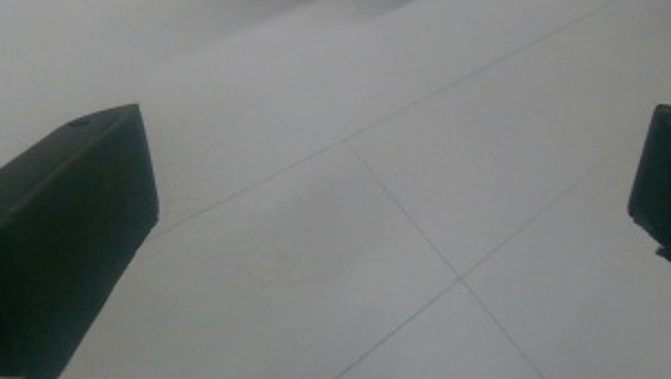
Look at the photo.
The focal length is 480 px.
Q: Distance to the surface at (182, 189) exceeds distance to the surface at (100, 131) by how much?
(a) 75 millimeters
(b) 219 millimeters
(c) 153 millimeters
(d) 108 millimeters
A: (c)
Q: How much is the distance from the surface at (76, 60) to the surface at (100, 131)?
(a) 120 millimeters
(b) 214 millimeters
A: (b)
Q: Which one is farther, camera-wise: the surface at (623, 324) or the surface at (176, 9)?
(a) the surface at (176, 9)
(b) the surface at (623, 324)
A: (a)
